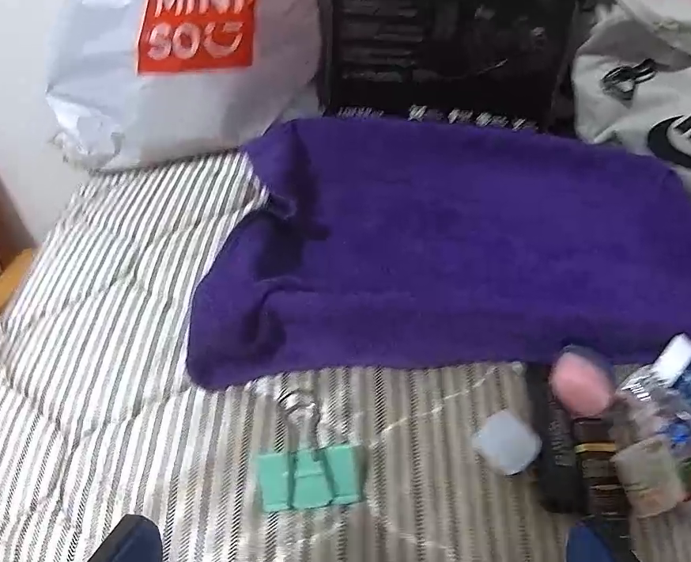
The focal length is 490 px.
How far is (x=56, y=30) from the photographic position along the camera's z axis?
1.036 feet

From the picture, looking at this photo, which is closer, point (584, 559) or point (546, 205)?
point (584, 559)

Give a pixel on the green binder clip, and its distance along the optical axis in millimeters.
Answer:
[310,480], 190 millimeters

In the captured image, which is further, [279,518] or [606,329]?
[606,329]

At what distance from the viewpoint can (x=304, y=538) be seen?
0.180 meters

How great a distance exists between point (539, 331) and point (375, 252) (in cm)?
11.4

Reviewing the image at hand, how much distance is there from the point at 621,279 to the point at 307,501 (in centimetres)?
25.1

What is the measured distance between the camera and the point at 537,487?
0.195m

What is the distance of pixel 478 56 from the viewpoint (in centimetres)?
38.9

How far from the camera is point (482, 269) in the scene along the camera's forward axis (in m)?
0.295

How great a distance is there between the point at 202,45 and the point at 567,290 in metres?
0.302

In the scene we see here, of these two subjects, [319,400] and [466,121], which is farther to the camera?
[466,121]

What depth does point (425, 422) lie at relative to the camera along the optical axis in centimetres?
22.2

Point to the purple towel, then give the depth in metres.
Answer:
(452, 250), 0.306 metres

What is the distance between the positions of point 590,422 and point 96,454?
0.812 ft

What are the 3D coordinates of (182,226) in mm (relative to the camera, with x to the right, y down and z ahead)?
(-117, -42, 338)

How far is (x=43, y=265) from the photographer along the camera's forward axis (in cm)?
31.6

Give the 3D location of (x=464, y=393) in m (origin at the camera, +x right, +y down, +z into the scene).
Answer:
(0.060, 0.055, 0.233)

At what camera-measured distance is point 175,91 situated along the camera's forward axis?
33.8 cm
